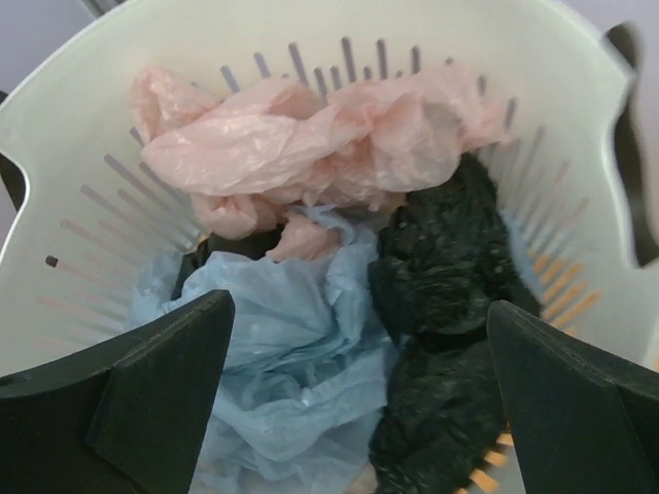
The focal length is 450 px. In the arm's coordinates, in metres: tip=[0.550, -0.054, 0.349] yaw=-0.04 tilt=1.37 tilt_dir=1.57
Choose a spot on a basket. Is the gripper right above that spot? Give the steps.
Basket: pixel (103, 216)
Where the gripper would land: (392, 386)
Error right in the image ≈ -0.202 m
Error up in the image ≈ 0.111 m
Image right, in the arm's axes = (cos(yaw), sin(yaw)) = (cos(-0.04), sin(-0.04)) = (0.999, -0.040)
Image up, in the arm's axes = (-sin(yaw), cos(yaw)) = (0.040, 0.999)
Move = error right × image right + error up × image up = -0.202 × (0.999, -0.040) + 0.111 × (0.040, 0.999) = (-0.197, 0.119) m
Goal = tip + move = (0.550, -0.054) + (-0.197, 0.119) = (0.353, 0.065) m
Length of the move = √((-0.197)² + 0.119²) = 0.230 m
Lined up (within 0.02 m)? 0.230 ≥ 0.02, so no
